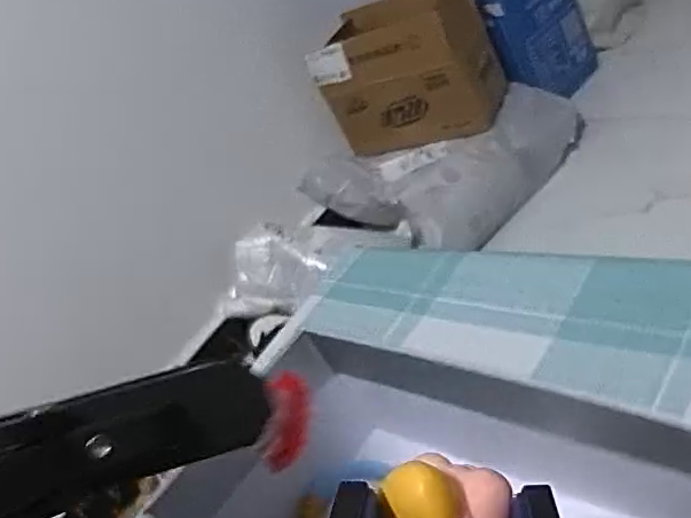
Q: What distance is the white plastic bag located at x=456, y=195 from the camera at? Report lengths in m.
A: About 1.072 m.
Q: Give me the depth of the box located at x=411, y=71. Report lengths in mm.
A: Approximately 1084 mm.
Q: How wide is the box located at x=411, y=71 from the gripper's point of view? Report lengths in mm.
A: The box located at x=411, y=71: about 295 mm.
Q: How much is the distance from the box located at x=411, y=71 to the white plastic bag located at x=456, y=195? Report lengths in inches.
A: Around 8.6 in, point to point.
